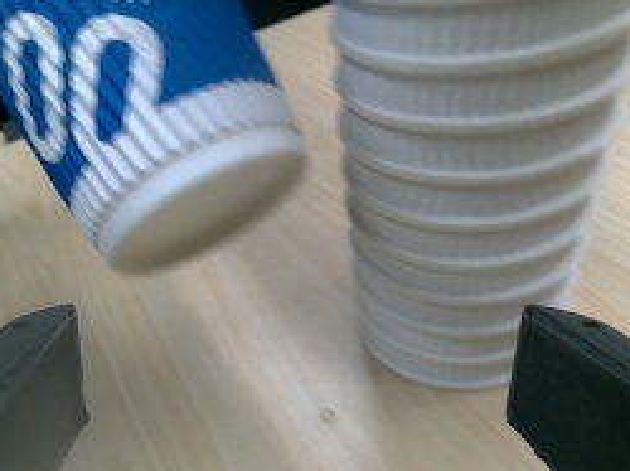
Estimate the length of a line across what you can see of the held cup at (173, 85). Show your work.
Physical size ≈ 5.4 cm
Edges: (34, 148), (258, 48)
Apparent size = √((258 − 34)² + (148 − 48)²) = 245 px
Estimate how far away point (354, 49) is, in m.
0.14
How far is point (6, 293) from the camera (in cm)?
30.0
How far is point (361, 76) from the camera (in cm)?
14.2
